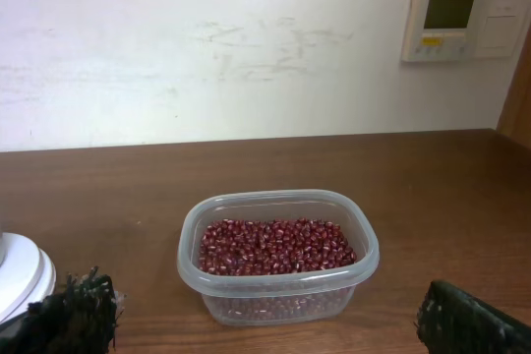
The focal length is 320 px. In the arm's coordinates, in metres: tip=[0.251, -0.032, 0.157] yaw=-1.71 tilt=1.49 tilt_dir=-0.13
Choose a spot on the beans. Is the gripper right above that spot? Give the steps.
Beans: at (275, 247)
Where the gripper would land: below the picture
Error right in the picture ≈ -0.001 m
Error up in the picture ≈ 0.157 m
Picture right, in the arm's axes = (cos(yaw), sin(yaw)) = (cos(-1.71), sin(-1.71)) = (-0.139, -0.990)
Picture up, in the arm's axes = (-sin(yaw), cos(yaw)) = (0.990, -0.139)
Move = error right * picture right + error up * picture up = -0.001 * (-0.139, -0.990) + 0.157 * (0.990, -0.139) = (0.156, -0.021) m
Target = tip + move = (0.251, -0.032) + (0.156, -0.021) = (0.407, -0.053) m
Distance to move = sqrt(0.156^2 + (-0.021)^2) = 0.157 m
Lined up (within 0.02 m)? 0.157 >= 0.02, so no
